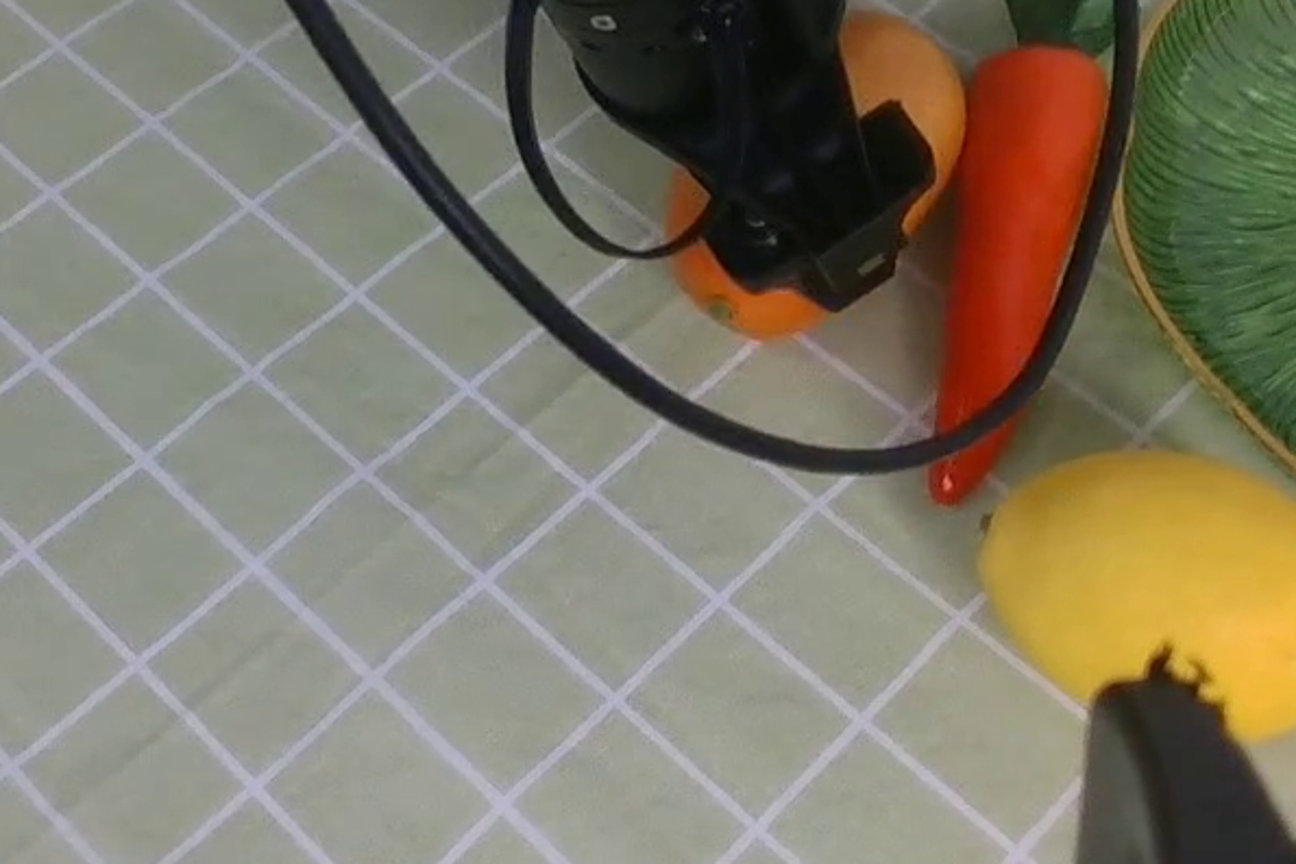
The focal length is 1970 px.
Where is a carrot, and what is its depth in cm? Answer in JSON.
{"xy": [1022, 173], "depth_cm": 55.0}
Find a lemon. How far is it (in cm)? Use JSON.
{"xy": [1157, 553], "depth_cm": 45.1}
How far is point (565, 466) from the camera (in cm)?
54.4
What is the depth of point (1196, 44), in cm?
58.0
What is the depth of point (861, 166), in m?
0.45
